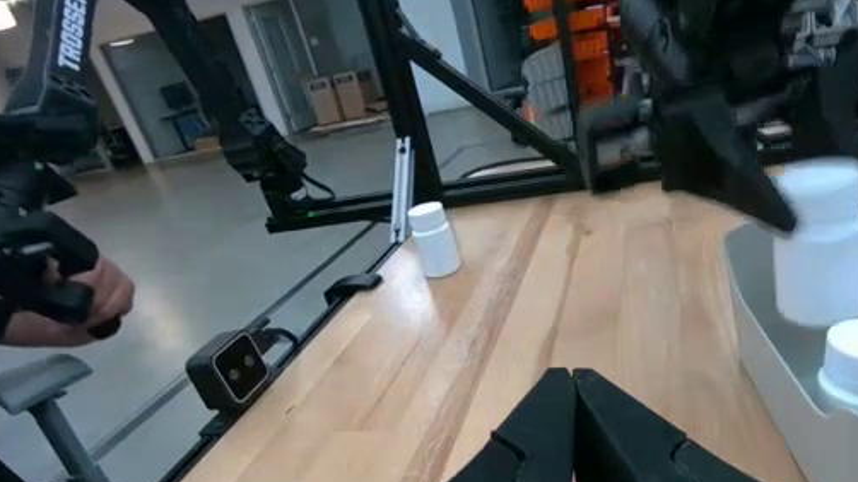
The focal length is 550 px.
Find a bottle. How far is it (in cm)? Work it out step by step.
Pixel: (821, 257)
Opposite edges: (816, 160), (824, 325)
Apparent size = sqrt((824 - 816)**2 + (325 - 160)**2) = 165 px
Physical size ~ 7.8 cm
Depth = focal length * physical size / apparent size = 550 * 7.8 / 165 = 26.0 cm
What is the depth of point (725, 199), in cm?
27.4
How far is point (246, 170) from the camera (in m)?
0.79
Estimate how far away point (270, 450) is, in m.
0.37
